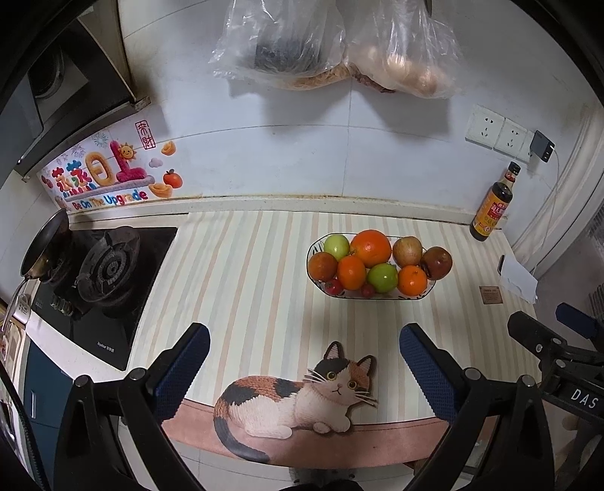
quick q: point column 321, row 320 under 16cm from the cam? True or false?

false

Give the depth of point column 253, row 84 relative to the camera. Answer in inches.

Estimated at 13in.

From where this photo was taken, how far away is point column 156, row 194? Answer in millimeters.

It's roughly 550mm from the lens.

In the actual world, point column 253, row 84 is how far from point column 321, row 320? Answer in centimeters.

Approximately 45cm.

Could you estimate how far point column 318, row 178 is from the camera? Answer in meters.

0.50m or so.

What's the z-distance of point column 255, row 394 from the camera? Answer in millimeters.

Around 324mm.

